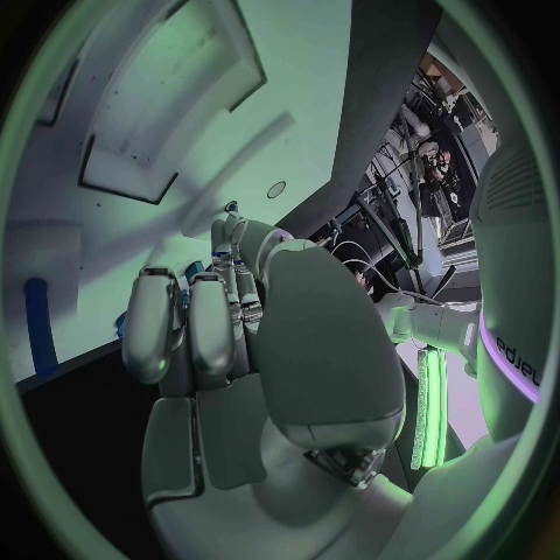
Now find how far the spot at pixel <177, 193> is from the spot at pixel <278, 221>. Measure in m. ~0.190 m
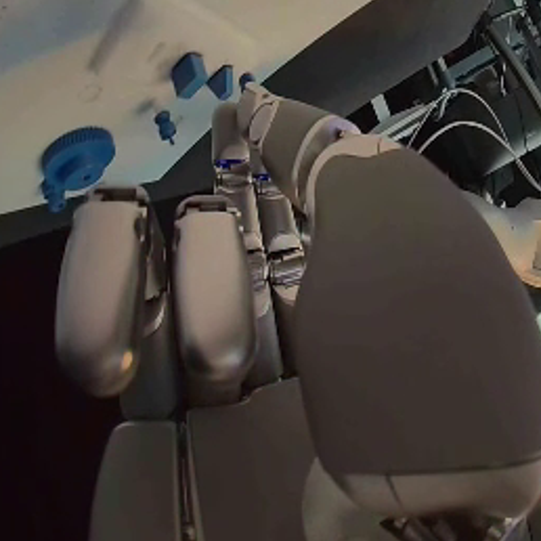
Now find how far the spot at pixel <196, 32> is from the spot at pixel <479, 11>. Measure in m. ~0.471 m
